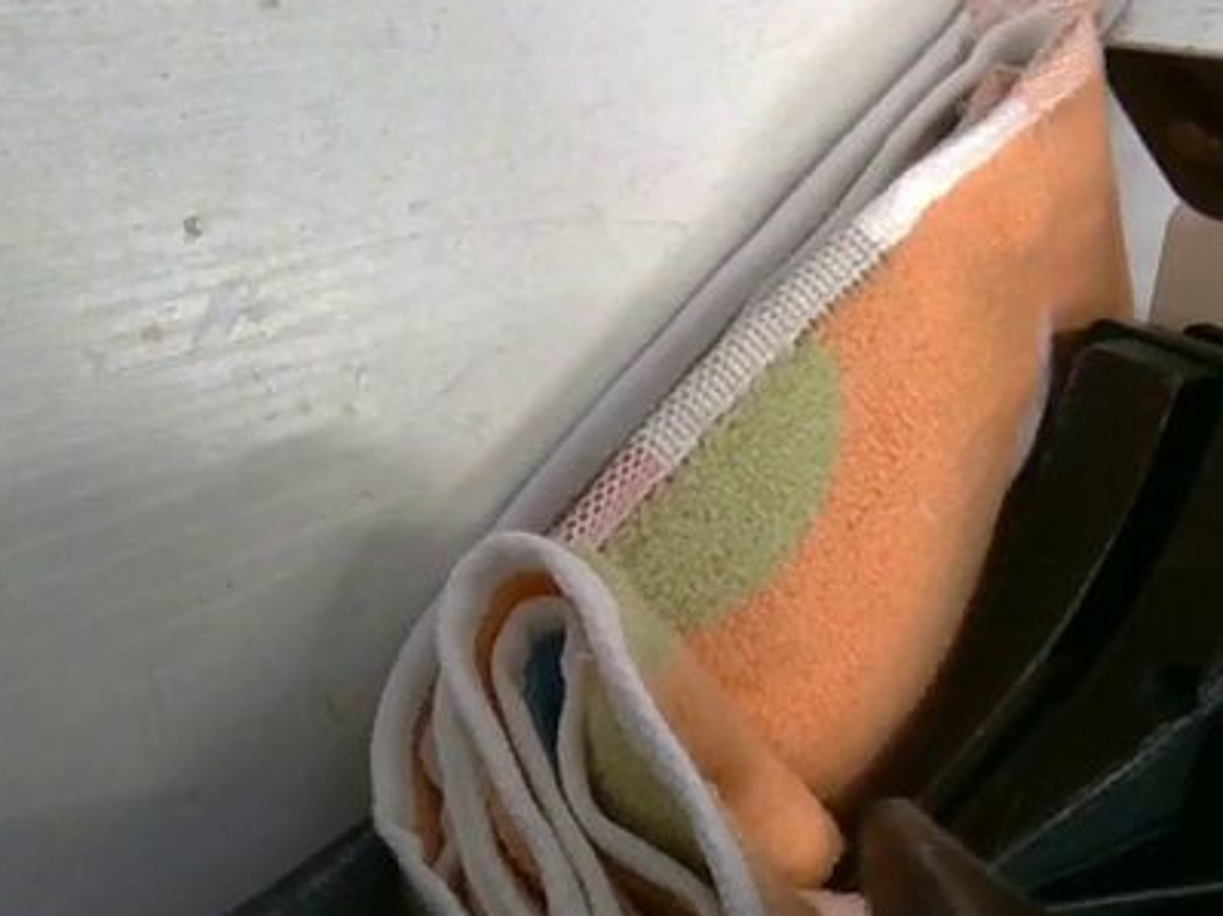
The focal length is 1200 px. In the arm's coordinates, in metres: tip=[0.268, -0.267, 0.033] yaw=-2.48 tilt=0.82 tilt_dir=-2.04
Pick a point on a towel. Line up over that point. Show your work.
Towel: at (648, 690)
Where the gripper would land: (646, 819)
Gap right in the picture ≈ -0.011 m
Gap up in the picture ≈ 0.030 m
Picture right, in the arm's axes = (cos(yaw), sin(yaw)) = (cos(-2.48), sin(-2.48)) = (-0.789, -0.614)
Picture up, in the arm's axes = (-sin(yaw), cos(yaw)) = (0.614, -0.789)
Move = gap right × picture right + gap up × picture up = -0.011 × (-0.789, -0.614) + 0.030 × (0.614, -0.789) = (0.027, -0.017) m
Goal = tip + move = (0.268, -0.267) + (0.027, -0.017) = (0.295, -0.284) m
Distance to move = √(0.027² + (-0.017)²) = 0.032 m
Lined up before moving (within 0.02 m)? 0.032 ≥ 0.02, so no
